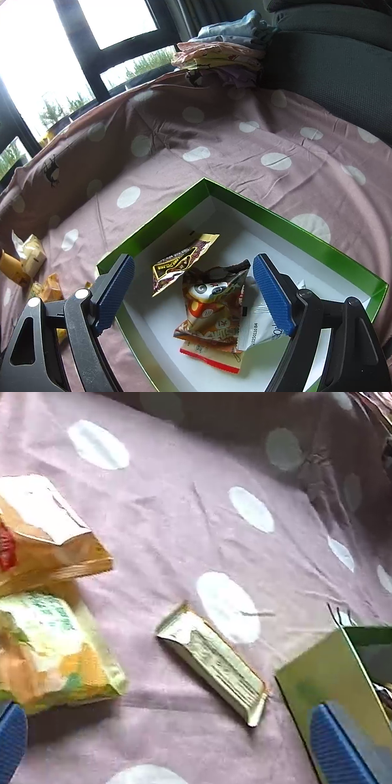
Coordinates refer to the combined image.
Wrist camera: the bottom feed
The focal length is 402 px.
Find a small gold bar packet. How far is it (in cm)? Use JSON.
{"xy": [214, 664], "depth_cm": 26.8}
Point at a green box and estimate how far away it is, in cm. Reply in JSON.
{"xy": [328, 677], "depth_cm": 27.1}
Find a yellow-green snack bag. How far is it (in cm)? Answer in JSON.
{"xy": [41, 648], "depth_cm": 18.5}
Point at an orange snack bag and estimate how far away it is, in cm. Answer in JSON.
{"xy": [35, 537], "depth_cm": 20.8}
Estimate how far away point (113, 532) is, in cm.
29.9
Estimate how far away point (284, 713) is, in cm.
29.2
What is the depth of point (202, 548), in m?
0.356
